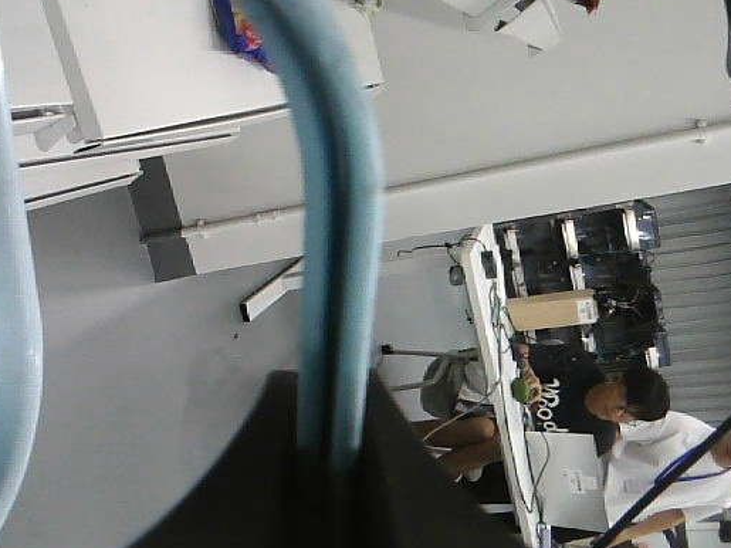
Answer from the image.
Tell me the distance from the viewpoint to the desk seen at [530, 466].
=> roughly 2.02 m
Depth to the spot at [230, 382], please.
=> roughly 1.89 m
